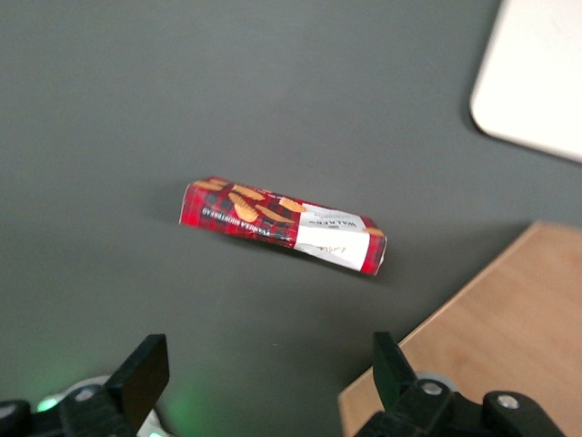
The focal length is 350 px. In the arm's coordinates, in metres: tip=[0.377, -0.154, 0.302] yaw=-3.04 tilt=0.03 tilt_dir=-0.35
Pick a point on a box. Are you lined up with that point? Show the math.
Box: at (281, 224)
Going straight down, the gripper lands at: (284, 245)
Error right in the picture ≈ -0.003 m
Error up in the picture ≈ 0.021 m
Picture right, in the arm's axes = (cos(yaw), sin(yaw)) = (cos(-3.04), sin(-3.04)) = (-0.995, -0.101)
Picture up, in the arm's axes = (-sin(yaw), cos(yaw)) = (0.101, -0.995)
Move = error right * picture right + error up * picture up = -0.003 * (-0.995, -0.101) + 0.021 * (0.101, -0.995) = (0.005, -0.021) m
New position = tip + move = (0.377, -0.154) + (0.005, -0.021) = (0.382, -0.175) m
Length of the move = sqrt(0.005^2 + (-0.021)^2) = 0.022 m
Lined up (within 0.02 m)? 0.022 >= 0.02, so no
